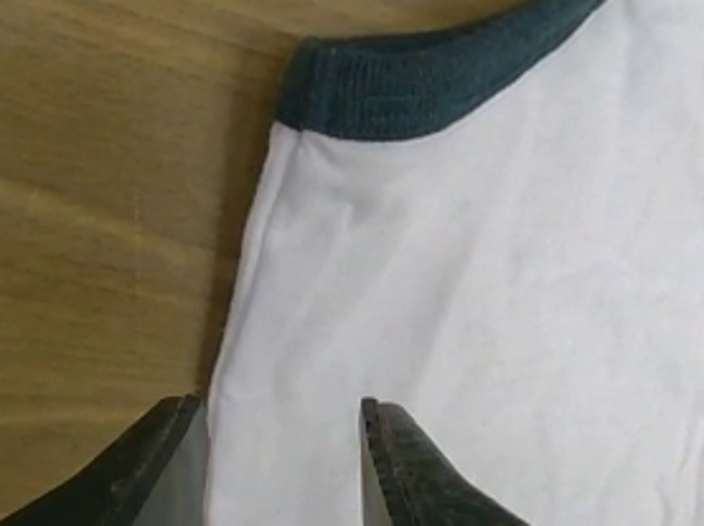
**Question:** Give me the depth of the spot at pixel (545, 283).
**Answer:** approx. 0.233 metres

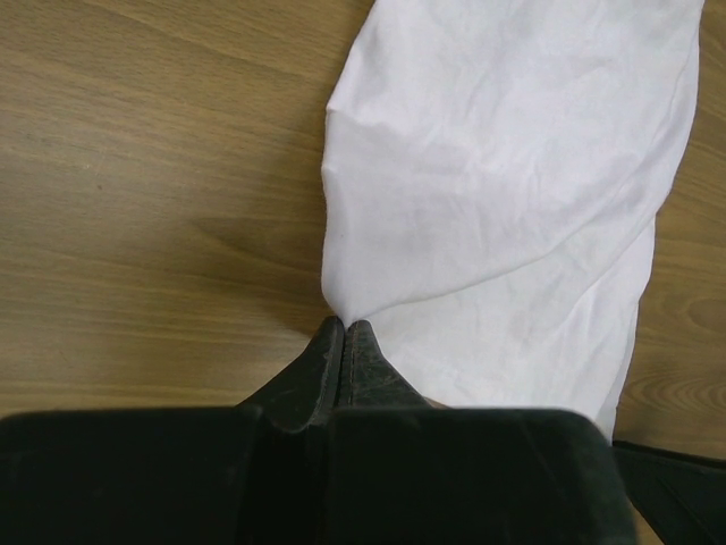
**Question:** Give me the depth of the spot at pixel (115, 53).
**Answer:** approx. 0.187 metres

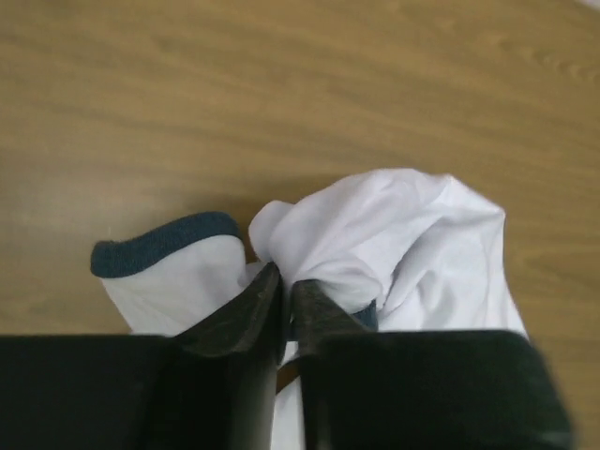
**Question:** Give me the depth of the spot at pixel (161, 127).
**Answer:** approx. 0.205 metres

